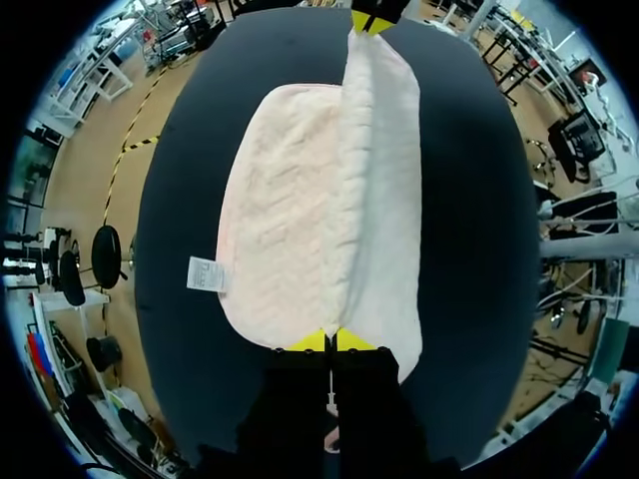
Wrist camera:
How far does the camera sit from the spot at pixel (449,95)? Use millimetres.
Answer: 255 millimetres.
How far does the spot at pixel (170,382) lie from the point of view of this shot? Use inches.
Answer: 8.1 inches.
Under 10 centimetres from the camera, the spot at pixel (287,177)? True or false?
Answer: False.
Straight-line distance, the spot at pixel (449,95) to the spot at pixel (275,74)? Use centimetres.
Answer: 29.9 centimetres.
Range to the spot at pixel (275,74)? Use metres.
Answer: 0.242 metres.
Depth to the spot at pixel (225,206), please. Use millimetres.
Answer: 223 millimetres.
